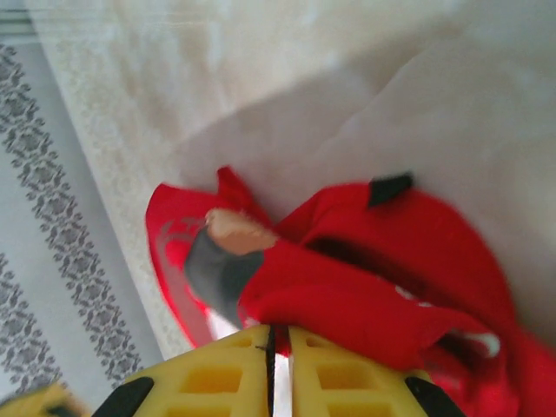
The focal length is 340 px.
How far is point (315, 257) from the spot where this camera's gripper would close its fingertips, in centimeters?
2.8

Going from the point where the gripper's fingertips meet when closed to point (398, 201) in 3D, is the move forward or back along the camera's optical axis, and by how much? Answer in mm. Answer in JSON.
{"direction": "forward", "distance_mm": 23}

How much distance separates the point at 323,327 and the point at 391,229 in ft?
0.145

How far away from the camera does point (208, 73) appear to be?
0.644 ft

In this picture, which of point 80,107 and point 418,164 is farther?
point 80,107

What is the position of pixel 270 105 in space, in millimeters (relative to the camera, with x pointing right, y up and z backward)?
(-4, 51, -164)

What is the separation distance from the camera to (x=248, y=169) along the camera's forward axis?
0.199 meters

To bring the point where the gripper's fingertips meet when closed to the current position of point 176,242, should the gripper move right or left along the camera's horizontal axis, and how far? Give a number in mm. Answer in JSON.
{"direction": "left", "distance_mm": 56}

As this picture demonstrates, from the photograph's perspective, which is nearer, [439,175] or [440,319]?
[440,319]

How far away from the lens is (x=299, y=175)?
16.6 centimetres

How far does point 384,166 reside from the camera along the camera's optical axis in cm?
12.6

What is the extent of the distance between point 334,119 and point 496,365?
9.7cm

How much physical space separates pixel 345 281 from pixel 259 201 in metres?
0.114

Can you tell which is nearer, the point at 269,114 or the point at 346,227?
the point at 346,227

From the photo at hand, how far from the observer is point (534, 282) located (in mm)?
100

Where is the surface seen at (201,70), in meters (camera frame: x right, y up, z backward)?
(-0.045, 0.084, -0.201)

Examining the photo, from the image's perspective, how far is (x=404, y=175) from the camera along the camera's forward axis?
12.0 cm

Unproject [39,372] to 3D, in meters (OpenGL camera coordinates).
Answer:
(-0.438, -0.294, -0.620)

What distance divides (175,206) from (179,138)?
0.070 m

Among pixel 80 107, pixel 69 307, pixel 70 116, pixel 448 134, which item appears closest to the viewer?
pixel 448 134

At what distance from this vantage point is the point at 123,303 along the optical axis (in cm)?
70.2

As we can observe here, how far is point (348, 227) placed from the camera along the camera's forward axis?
4.52 inches

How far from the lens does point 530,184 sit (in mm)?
92

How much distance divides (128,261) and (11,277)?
0.633 ft

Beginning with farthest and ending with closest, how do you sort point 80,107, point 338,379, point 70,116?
point 70,116 → point 80,107 → point 338,379

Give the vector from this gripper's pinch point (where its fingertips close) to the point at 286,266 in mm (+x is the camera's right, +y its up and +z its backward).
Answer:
(2, 18, -18)

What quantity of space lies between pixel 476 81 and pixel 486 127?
0.043 feet
